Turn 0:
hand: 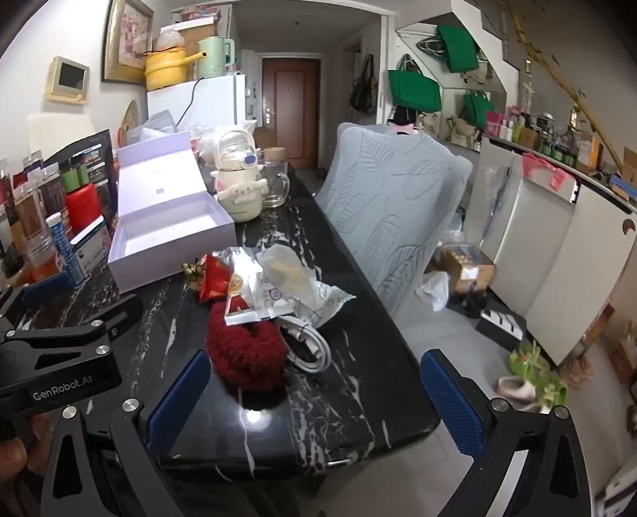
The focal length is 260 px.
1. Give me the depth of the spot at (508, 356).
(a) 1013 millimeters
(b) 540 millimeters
(a)
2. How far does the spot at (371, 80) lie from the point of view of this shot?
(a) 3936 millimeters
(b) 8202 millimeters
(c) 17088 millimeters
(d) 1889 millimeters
(d)
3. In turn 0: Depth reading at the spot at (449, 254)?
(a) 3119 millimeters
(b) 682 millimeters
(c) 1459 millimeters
(c)
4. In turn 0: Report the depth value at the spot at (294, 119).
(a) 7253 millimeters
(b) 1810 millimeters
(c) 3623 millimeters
(c)
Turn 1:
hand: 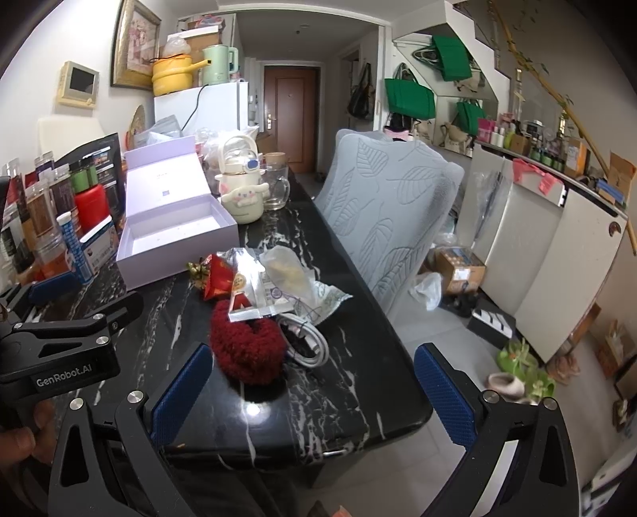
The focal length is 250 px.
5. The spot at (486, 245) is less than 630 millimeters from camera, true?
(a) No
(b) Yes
(a)
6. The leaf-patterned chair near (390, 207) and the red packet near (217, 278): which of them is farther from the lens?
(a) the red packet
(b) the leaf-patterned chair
(b)
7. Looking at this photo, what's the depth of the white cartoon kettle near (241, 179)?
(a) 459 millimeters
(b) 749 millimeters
(a)
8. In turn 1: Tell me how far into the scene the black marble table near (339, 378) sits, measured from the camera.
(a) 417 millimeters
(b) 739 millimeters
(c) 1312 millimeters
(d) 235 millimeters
(d)
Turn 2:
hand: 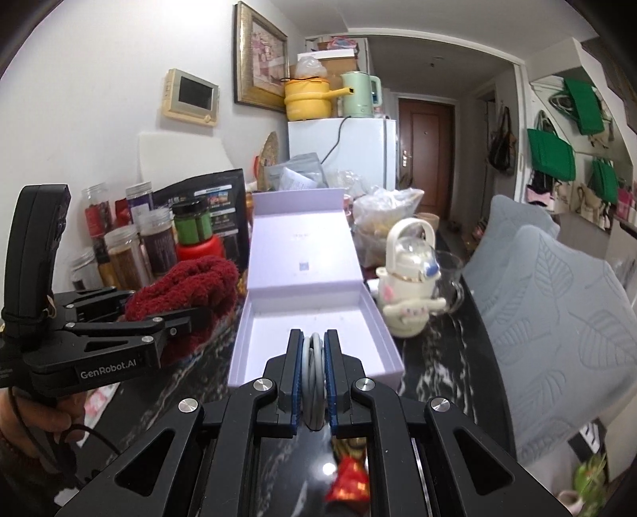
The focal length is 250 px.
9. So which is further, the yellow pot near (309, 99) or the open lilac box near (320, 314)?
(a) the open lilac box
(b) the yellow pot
(b)
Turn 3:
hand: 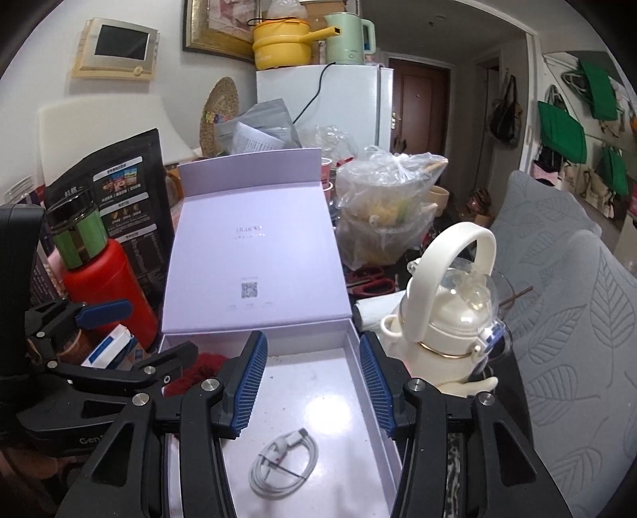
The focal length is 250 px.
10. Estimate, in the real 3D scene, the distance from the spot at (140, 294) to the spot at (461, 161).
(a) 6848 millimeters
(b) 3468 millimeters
(b)
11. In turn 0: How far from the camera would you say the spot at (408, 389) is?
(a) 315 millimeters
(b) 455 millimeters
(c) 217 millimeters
(c)
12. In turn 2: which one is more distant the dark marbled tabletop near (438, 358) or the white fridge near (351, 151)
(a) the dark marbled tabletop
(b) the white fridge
(b)
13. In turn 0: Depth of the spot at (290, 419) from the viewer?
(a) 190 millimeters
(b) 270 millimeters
(a)
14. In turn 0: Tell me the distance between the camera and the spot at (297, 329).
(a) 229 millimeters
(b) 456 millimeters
(a)
